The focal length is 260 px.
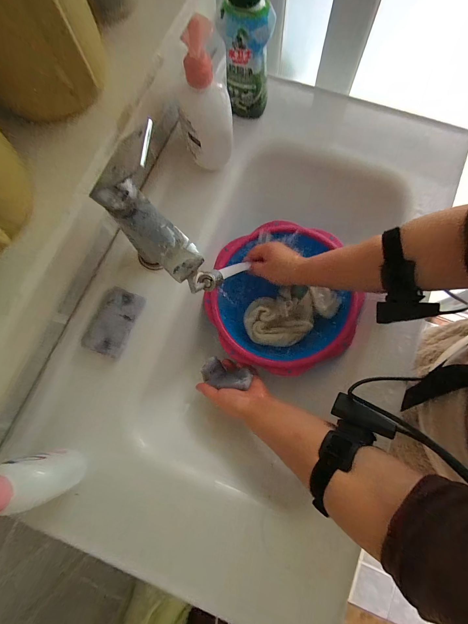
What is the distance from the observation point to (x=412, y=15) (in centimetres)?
47.6

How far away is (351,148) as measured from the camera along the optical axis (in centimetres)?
52.8

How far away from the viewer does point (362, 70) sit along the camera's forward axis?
61.7 cm

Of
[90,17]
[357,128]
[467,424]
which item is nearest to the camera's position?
[90,17]

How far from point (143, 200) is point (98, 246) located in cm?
14.7

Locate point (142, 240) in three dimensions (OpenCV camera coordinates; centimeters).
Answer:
(-9.8, -7.4, 29.4)

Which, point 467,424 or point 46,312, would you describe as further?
point 46,312

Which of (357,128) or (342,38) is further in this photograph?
(342,38)

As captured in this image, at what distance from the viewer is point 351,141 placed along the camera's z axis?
520 mm

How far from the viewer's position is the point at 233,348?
0.444m

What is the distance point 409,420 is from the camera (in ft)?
1.112

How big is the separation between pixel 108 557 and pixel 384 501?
329 mm

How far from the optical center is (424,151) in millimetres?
491

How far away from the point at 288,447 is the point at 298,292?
10.09 inches

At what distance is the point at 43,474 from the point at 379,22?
876 millimetres

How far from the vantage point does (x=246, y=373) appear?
0.443 m

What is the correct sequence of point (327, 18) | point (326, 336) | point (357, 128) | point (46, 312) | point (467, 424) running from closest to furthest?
point (467, 424) → point (46, 312) → point (326, 336) → point (357, 128) → point (327, 18)

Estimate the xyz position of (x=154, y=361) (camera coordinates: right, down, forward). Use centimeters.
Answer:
(-13.1, 8.7, 43.5)

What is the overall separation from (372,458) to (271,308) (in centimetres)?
27.4

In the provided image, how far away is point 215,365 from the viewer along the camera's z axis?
1.476ft

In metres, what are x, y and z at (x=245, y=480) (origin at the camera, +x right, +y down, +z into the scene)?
(0.016, 0.245, 0.356)

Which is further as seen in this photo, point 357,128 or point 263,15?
point 357,128

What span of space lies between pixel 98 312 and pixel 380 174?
526 mm
